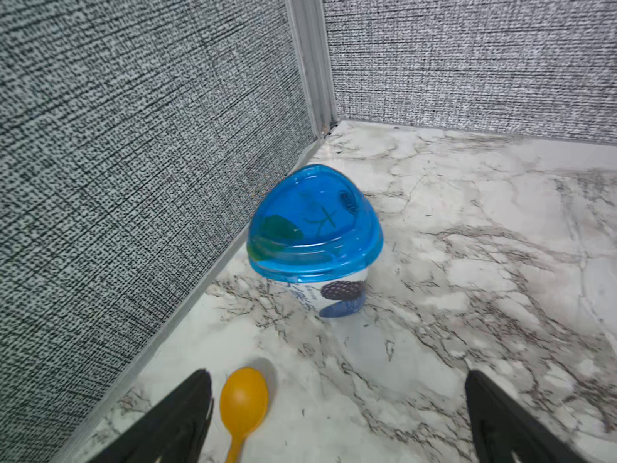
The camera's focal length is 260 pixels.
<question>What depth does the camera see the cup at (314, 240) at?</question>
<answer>about 161 mm</answer>
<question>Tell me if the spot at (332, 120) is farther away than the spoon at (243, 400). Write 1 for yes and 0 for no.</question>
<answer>1</answer>
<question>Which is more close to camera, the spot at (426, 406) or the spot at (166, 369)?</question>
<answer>the spot at (426, 406)</answer>
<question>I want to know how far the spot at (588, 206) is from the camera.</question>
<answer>about 245 mm</answer>
